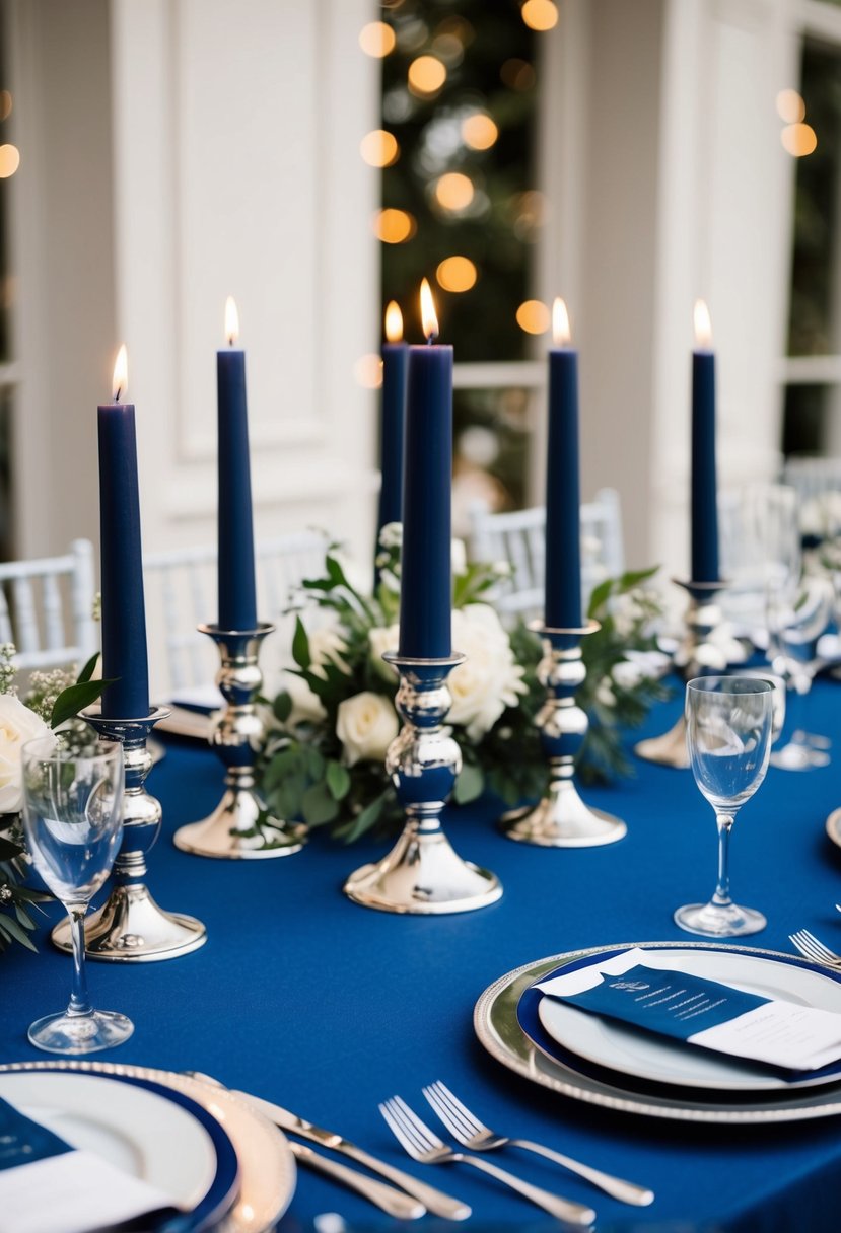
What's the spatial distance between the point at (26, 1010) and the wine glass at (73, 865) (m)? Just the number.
0.13

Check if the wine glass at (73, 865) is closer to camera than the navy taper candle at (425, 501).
Yes

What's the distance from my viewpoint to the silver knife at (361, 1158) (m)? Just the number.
1.14

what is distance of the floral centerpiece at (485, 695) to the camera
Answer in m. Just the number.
1.63

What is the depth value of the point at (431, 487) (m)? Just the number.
1.45

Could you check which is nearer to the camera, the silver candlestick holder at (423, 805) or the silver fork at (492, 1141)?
silver fork

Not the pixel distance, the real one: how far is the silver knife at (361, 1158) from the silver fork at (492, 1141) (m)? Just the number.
0.07

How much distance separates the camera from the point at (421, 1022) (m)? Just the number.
1.30

